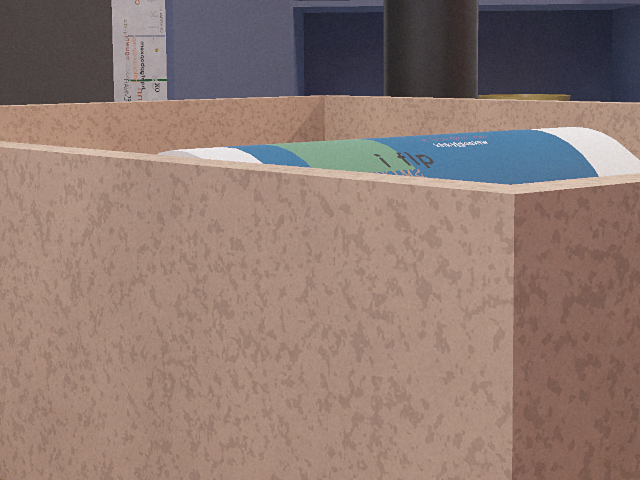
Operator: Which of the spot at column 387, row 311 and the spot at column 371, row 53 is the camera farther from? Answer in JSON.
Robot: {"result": "spot at column 371, row 53"}
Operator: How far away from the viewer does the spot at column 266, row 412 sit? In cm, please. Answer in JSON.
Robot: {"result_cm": 24.4}
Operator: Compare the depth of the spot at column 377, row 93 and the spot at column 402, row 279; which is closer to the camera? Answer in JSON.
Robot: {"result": "spot at column 402, row 279"}
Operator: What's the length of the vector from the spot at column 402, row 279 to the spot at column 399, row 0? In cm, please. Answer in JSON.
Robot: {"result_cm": 50.0}
